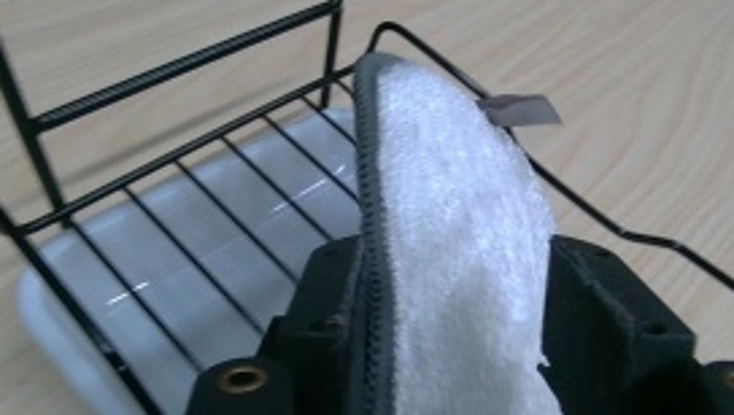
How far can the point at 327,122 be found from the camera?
22.6cm

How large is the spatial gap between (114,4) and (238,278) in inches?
6.52

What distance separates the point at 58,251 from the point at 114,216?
0.019m

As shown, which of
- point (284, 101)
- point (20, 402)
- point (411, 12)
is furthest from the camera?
point (411, 12)

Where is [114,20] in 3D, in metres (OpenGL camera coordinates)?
(-0.112, 0.084, -0.274)

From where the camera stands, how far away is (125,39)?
0.878 ft

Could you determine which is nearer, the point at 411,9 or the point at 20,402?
the point at 20,402

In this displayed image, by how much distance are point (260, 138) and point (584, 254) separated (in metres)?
0.151

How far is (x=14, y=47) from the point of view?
0.253 meters

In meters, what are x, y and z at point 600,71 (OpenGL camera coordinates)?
(0.129, 0.075, -0.320)

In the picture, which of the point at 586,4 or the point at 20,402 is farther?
the point at 586,4

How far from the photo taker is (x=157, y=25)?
27.6 cm

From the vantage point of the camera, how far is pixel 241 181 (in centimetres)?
20.6

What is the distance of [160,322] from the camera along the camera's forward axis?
0.167 meters

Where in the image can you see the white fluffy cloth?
(457, 273)

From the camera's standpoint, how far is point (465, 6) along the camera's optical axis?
0.333m

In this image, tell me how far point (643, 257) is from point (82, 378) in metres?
0.213

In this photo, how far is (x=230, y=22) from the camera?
286mm
